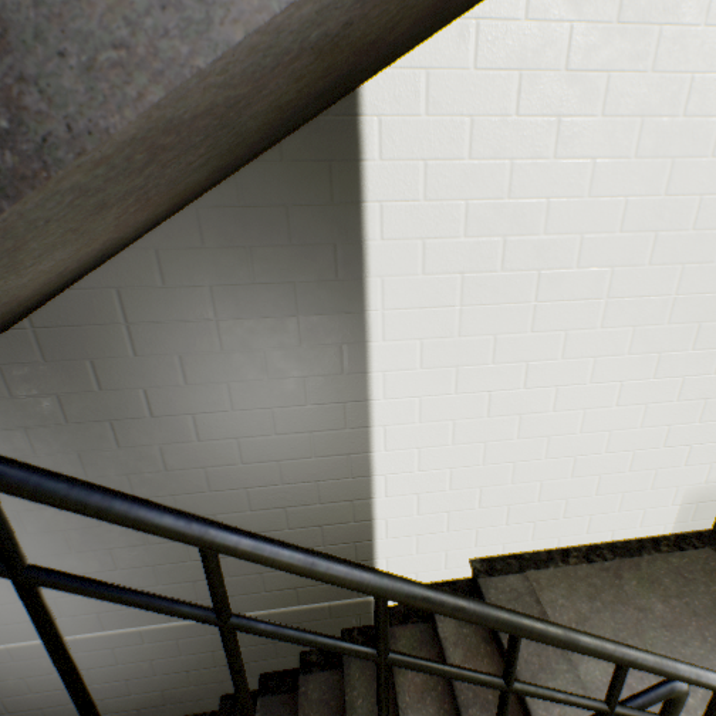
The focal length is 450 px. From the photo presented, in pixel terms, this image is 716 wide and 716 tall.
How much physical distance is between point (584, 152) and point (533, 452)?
1.63 metres

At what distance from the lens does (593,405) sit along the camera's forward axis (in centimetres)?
260

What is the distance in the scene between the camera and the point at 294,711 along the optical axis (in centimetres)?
293

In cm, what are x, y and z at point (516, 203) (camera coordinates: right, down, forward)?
(75, -72, 215)

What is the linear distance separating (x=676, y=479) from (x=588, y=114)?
2.36 metres

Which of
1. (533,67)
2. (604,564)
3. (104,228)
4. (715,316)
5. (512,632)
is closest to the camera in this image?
(512,632)

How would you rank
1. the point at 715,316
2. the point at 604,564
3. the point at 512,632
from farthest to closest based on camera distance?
the point at 604,564 > the point at 715,316 > the point at 512,632

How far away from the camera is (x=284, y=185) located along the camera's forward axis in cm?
205

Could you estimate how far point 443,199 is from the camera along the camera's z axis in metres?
2.12

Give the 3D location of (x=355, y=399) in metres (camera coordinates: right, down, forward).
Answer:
(0.00, 0.23, 2.45)

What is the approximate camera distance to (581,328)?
2411 millimetres

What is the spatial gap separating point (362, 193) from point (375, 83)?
0.42m

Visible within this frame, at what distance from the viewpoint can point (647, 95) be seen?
2024 millimetres

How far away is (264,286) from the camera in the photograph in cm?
220

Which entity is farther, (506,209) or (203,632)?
(203,632)

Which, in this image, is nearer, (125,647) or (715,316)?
(715,316)

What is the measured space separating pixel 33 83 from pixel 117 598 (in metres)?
0.77

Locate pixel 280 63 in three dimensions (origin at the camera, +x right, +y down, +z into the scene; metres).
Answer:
(-0.12, -0.48, 0.80)

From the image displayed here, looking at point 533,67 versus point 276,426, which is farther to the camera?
point 276,426

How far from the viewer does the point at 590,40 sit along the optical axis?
1934 mm

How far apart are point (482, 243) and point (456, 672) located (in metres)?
1.80

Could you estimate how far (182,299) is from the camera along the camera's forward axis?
7.17ft

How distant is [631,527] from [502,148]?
265 cm
